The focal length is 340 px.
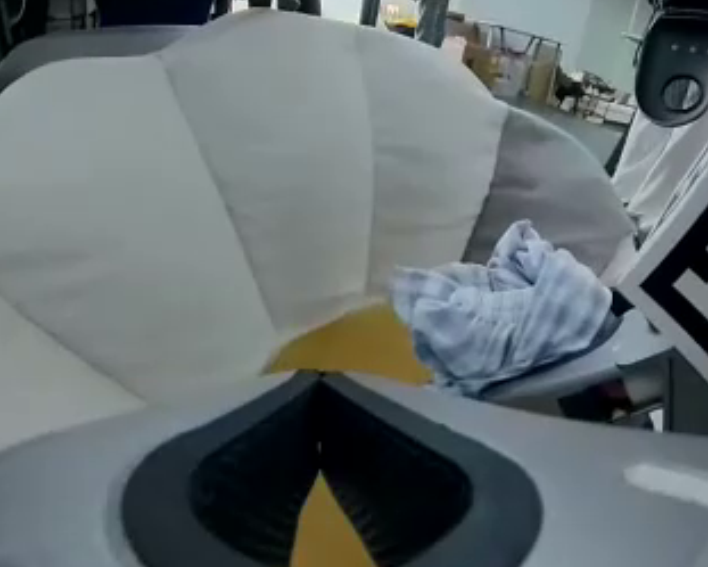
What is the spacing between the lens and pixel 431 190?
15.76 inches

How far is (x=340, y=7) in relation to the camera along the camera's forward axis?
2.754m

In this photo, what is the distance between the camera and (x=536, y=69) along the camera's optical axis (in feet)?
10.653

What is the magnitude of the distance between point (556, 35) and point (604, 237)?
4731mm

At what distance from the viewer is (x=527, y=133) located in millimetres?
447

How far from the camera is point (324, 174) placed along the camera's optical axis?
337 mm

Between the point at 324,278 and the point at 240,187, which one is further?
the point at 324,278

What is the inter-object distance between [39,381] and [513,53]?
4137 millimetres

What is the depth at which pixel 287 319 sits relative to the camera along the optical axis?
1.184 ft

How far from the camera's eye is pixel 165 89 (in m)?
0.250

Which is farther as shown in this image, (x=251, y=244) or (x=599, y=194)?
(x=599, y=194)

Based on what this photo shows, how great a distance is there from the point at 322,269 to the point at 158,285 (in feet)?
0.565

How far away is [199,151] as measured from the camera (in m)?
0.272

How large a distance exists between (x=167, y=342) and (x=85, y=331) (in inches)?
2.47

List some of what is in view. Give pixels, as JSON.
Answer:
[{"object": "cloth", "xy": [504, 313]}]

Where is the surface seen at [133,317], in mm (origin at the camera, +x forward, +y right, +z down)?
(224, -158, 31)

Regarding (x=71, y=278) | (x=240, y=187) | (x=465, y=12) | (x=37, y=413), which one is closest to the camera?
(x=37, y=413)

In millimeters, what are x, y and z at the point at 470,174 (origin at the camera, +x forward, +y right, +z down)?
(419, 151, -135)
